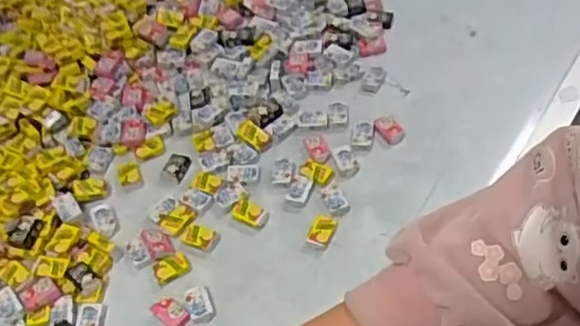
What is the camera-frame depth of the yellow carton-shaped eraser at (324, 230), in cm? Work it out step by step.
Edge pixels: (328, 216), (315, 248)
True size parallel to the image plane ≈ 2.7 cm
Size in the image = √((328 − 315)² + (248 − 216)²) = 35 px
Focal length ≈ 630 px
Distance from the camera = focal length × true size / size in the image = 630 × 2.7 / 35 = 48.6 cm
